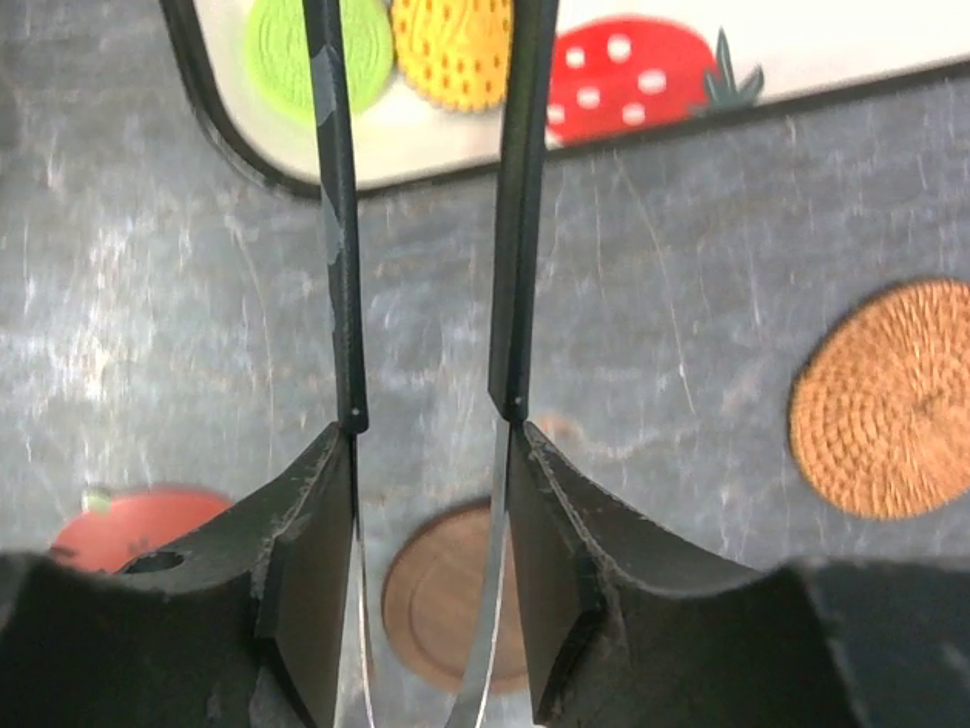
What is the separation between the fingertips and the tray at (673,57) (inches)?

That's about 6.1in.

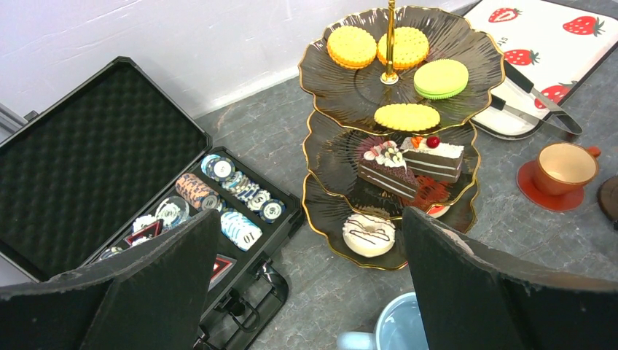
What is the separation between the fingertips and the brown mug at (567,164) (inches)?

That's about 16.1in.

